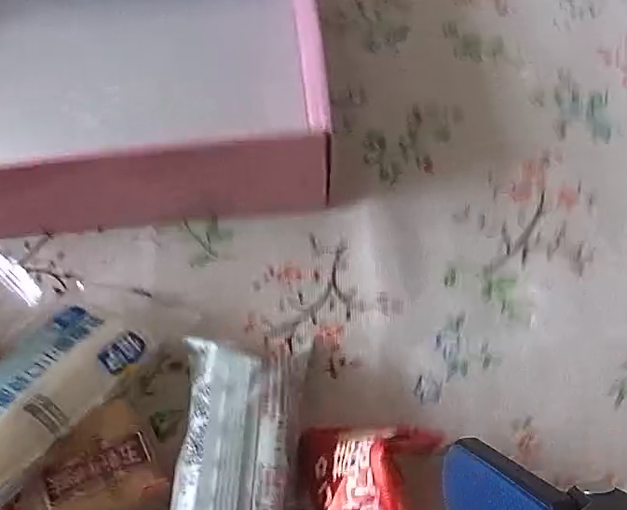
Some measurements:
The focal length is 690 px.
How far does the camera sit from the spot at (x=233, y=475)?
The depth of the spot at (x=233, y=475) is 0.185 m.

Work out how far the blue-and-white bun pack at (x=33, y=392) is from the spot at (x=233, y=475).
The segment joining the blue-and-white bun pack at (x=33, y=392) and the spot at (x=233, y=475) has a length of 0.067 m.

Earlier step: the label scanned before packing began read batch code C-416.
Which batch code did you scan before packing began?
The batch code was C-416.

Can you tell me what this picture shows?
It shows several wrapped snack packs and part of a pink box on a light tablecloth with a floral pattern, with a blue and black gripper tip at the bottom edge.

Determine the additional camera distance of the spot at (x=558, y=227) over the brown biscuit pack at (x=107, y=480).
Taking the brown biscuit pack at (x=107, y=480) as the reference, the spot at (x=558, y=227) is farther away by 0.070 m.

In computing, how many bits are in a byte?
Eight bits

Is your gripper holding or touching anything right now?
No, nothing can be seen held by the part of the gripper in view.

